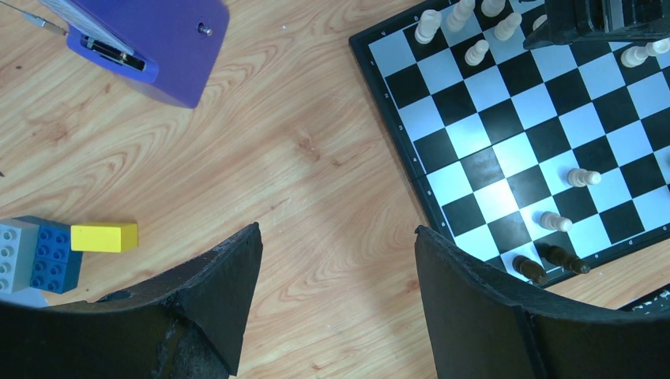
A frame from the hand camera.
the smooth yellow rectangular block near (105, 237) width, estimated: 2.8 centimetres
the board near (533, 114) → the dark pawn near (526, 266) length: 13.4 centimetres
